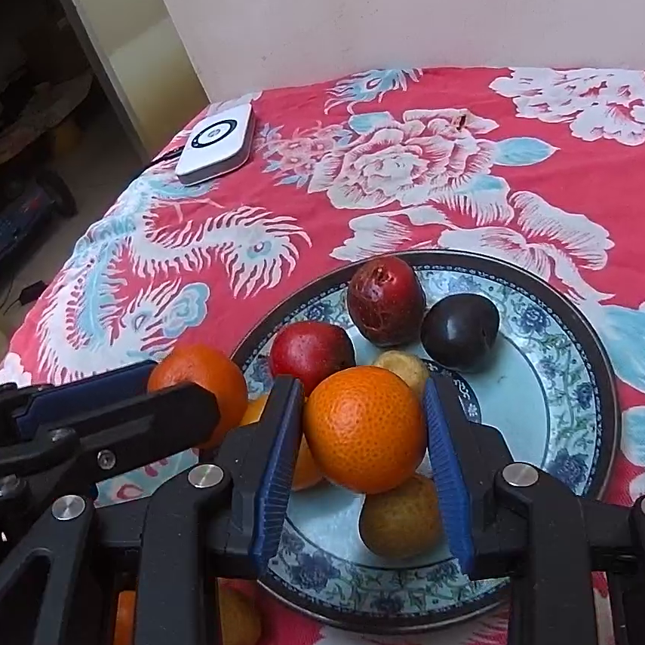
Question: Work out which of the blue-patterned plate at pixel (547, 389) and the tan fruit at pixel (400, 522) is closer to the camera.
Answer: the tan fruit

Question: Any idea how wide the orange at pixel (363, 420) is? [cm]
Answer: 2.8 centimeters

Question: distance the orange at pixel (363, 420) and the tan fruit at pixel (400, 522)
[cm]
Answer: 3.6 centimeters

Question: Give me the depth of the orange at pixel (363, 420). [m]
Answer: 0.104 meters

